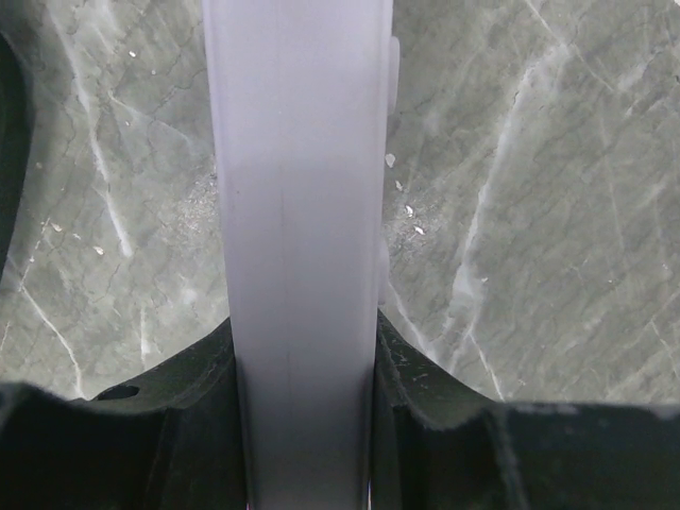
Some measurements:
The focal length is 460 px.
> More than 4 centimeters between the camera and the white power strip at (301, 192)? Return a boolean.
true
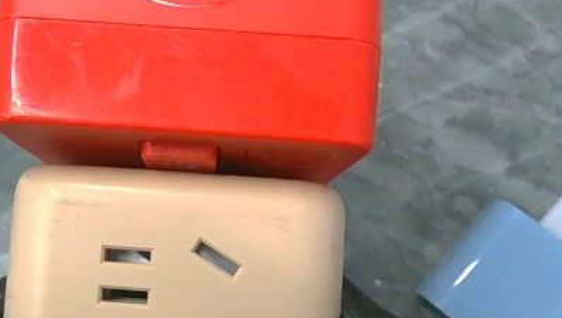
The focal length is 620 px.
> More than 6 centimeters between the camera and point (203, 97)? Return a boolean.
true
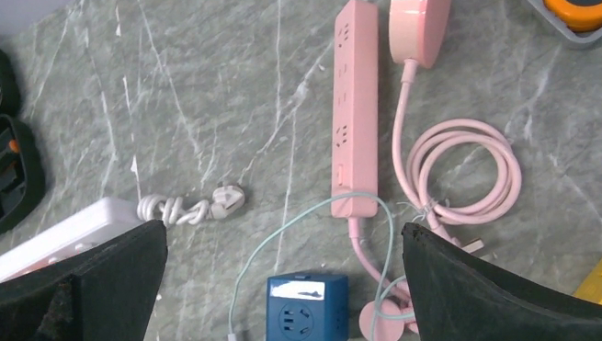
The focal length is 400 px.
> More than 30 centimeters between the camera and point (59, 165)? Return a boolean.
true
